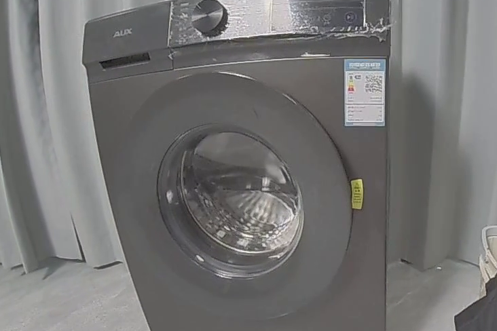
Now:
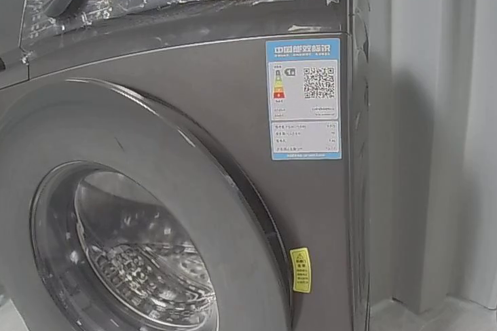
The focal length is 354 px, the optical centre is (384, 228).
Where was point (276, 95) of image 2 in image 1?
[349, 89]
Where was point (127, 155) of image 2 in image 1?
[258, 120]
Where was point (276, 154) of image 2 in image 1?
[347, 123]
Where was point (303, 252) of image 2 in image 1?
[359, 182]
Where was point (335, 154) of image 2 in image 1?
[381, 124]
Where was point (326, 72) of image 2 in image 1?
[377, 78]
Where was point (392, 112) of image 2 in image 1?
[402, 106]
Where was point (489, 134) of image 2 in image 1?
[478, 123]
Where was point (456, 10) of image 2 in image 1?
[451, 27]
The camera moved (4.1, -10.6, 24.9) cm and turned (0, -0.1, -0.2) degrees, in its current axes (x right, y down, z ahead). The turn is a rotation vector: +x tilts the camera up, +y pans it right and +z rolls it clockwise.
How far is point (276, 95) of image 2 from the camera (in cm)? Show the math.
In image 1: (349, 89)
Lens distortion: too large to triangulate
Depth ≈ 30.0 cm
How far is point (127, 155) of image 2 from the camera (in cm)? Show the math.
In image 1: (258, 120)
Lens distortion: too large to triangulate
Depth ≈ 28.5 cm
